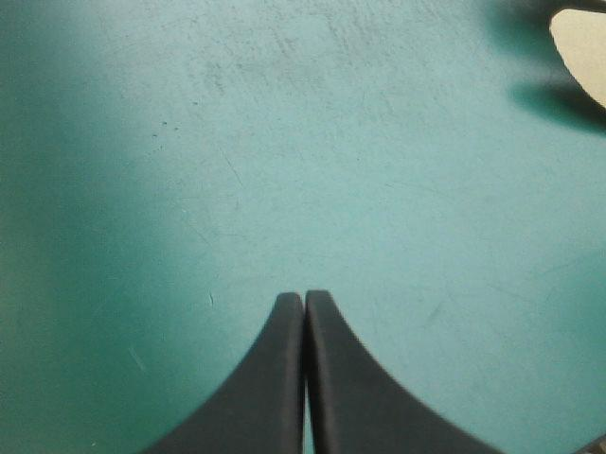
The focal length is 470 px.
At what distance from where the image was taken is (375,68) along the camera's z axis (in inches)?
15.61

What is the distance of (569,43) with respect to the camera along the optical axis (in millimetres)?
381

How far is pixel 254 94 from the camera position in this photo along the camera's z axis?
0.375 meters

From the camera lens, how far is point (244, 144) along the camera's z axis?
1.151 ft

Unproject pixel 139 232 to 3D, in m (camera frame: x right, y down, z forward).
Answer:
(-0.106, 0.019, 0.311)

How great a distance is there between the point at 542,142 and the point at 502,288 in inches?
5.28

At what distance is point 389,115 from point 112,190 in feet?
0.708

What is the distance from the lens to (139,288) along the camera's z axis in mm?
293

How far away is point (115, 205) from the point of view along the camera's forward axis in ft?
1.048

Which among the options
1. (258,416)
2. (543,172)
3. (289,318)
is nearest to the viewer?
(258,416)

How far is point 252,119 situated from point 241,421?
0.313m

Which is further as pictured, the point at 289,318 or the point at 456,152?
the point at 456,152

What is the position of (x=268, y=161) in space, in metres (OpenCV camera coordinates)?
(-0.023, -0.031, 0.345)

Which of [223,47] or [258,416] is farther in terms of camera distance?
[223,47]

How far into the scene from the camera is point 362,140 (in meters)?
0.360

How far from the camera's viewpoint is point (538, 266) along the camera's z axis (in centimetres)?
32.0

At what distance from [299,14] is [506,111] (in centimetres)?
19.6

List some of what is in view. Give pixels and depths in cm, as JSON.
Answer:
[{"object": "box", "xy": [582, 43], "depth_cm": 37.9}]
